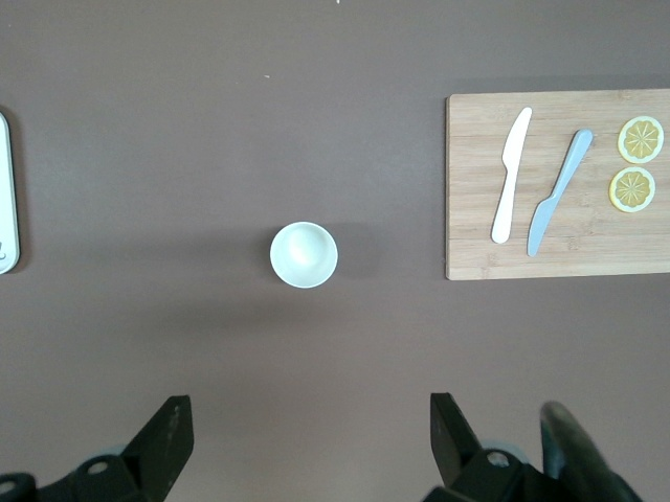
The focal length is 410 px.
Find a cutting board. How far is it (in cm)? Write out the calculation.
Pixel: (592, 240)
Endpoints: (555, 92), (560, 275)
Size in the image = √((560 − 555)² + (275 − 92)²) = 183 px
Physical size ≈ 23.6 cm
Depth = focal length × physical size / size in the image = 410 × 23.6 / 183 = 52.9 cm
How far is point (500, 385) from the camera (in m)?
0.57
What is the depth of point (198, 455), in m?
0.58
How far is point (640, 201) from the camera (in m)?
0.53
